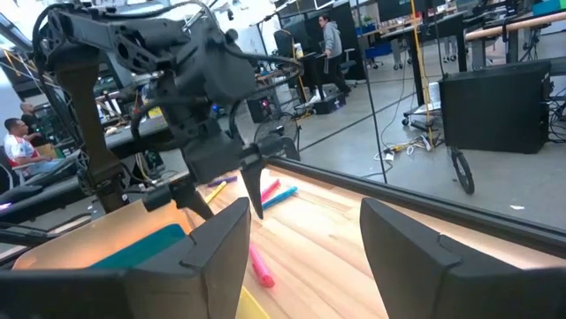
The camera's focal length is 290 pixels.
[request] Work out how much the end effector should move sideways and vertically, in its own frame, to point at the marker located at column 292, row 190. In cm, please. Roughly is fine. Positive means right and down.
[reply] (1, 19)
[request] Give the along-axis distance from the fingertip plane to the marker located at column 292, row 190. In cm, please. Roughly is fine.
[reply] 40
